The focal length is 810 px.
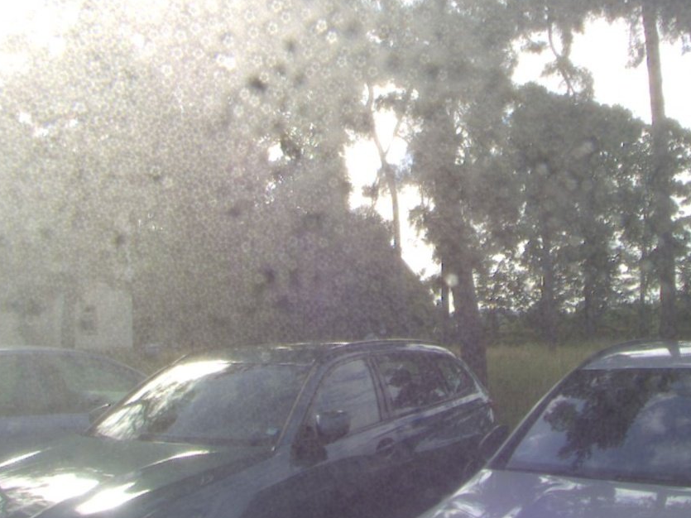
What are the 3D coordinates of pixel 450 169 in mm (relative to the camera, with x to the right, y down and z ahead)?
(1236, -997, 9594)

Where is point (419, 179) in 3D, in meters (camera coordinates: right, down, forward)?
(0.86, -0.86, 9.38)

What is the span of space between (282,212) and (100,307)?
4536cm

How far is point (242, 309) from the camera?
80.6ft

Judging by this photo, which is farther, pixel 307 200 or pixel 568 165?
pixel 307 200

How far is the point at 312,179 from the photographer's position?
77.6ft

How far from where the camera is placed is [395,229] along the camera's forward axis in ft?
31.8

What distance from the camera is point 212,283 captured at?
88.8 ft

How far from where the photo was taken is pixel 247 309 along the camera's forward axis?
24966 millimetres

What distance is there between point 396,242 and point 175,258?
16457 mm

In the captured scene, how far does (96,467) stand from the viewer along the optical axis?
3873 mm

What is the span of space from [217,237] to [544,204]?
28685 mm

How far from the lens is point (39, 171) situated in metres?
32.3

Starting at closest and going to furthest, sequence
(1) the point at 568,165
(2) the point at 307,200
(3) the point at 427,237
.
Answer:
(3) the point at 427,237 < (1) the point at 568,165 < (2) the point at 307,200

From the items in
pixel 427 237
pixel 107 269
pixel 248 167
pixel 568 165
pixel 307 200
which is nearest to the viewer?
pixel 248 167

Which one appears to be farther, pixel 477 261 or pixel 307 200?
pixel 307 200

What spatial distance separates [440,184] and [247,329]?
52.8 ft

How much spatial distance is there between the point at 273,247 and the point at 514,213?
47.3 feet

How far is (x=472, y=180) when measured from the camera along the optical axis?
1020 cm

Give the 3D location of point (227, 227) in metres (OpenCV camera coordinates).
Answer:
(-3.57, -0.87, 25.11)

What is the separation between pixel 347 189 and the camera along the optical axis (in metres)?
24.4

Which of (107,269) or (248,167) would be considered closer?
(248,167)

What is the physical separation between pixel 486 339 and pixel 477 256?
2.90m
